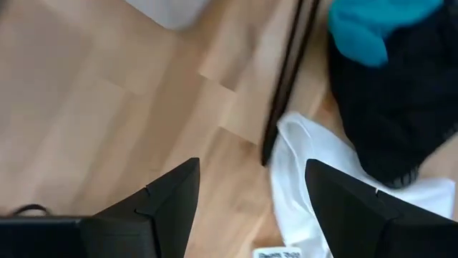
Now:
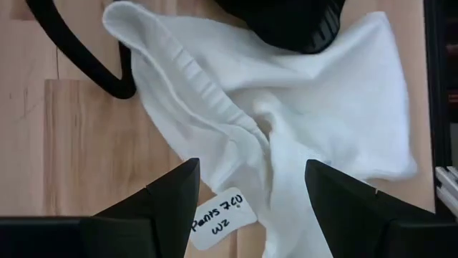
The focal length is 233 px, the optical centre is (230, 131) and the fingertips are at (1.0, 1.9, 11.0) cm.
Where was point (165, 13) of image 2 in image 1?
[306, 117]
